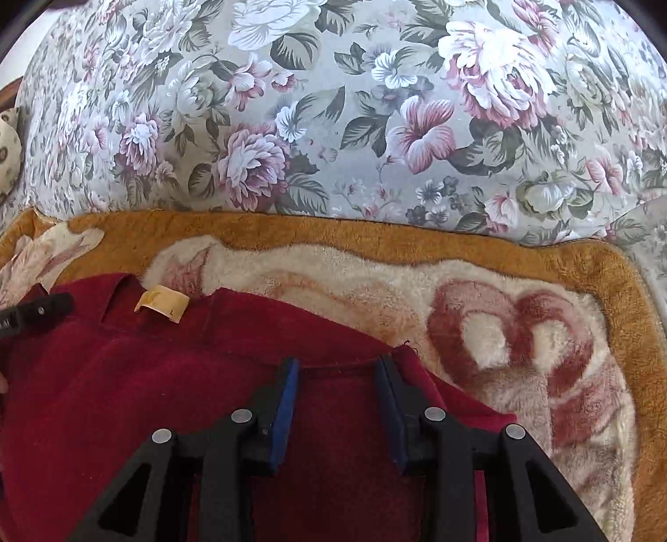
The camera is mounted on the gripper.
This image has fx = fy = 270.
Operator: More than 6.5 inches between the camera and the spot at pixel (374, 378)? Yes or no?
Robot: No
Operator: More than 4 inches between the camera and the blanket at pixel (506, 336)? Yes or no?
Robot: Yes
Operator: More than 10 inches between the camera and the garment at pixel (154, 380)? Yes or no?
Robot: No
